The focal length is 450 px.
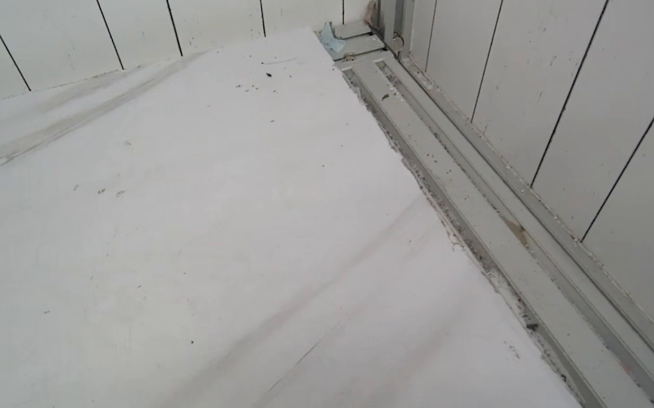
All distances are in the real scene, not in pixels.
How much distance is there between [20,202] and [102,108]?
0.342 feet

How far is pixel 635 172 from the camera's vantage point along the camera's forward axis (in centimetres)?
27.4

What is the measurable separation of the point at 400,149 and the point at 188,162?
143mm

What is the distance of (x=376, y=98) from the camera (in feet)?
1.17

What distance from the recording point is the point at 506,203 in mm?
278

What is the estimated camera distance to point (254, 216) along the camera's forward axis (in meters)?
0.27

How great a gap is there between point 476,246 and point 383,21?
0.845 ft

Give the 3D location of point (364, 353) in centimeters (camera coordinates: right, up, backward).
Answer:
(1.7, -6.6, -20.1)

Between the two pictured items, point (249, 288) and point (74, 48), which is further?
point (74, 48)

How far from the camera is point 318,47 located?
40.9 cm

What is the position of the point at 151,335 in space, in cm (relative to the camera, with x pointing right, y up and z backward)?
(-8.7, -6.1, -21.0)

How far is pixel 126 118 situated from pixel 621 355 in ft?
1.14

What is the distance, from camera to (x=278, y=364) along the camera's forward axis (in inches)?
7.75

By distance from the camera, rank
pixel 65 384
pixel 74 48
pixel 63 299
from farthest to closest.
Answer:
pixel 74 48 > pixel 63 299 > pixel 65 384

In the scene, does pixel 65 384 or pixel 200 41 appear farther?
pixel 200 41

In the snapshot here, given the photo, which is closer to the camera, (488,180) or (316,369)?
(316,369)

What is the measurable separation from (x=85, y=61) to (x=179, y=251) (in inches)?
8.80

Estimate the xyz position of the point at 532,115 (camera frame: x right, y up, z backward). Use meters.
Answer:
(0.148, 0.057, -0.339)

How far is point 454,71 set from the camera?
39.1 cm

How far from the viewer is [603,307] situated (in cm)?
22.0

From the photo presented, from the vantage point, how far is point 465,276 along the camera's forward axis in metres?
0.23

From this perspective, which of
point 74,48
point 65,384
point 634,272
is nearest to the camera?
point 65,384

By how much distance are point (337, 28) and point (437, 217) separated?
0.24m
